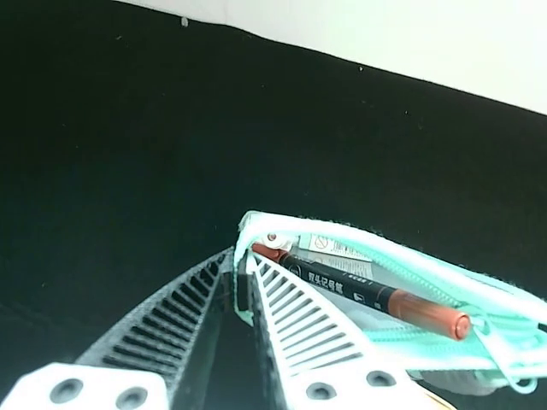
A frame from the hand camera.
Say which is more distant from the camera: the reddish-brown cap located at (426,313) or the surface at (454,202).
surface at (454,202)
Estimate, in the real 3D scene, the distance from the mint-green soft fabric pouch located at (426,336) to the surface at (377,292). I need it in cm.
2.5
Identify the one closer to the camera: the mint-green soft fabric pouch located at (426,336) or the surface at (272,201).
mint-green soft fabric pouch located at (426,336)
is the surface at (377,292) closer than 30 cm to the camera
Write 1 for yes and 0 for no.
1
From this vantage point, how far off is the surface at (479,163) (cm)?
33.5
